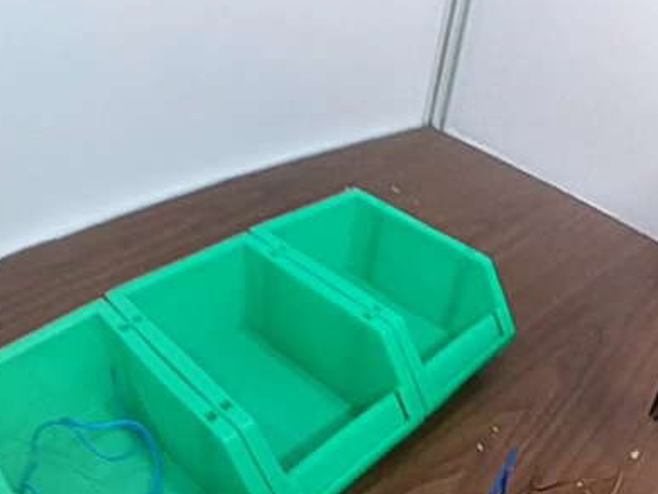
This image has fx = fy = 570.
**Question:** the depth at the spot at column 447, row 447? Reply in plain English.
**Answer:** Seen from the camera, the spot at column 447, row 447 lies at a depth of 0.364 metres.

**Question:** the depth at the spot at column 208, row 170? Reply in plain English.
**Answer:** Seen from the camera, the spot at column 208, row 170 lies at a depth of 0.679 metres.

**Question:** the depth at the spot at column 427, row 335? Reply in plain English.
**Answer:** Seen from the camera, the spot at column 427, row 335 lies at a depth of 0.458 metres.

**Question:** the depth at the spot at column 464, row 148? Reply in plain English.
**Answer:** Seen from the camera, the spot at column 464, row 148 lies at a depth of 0.815 metres.

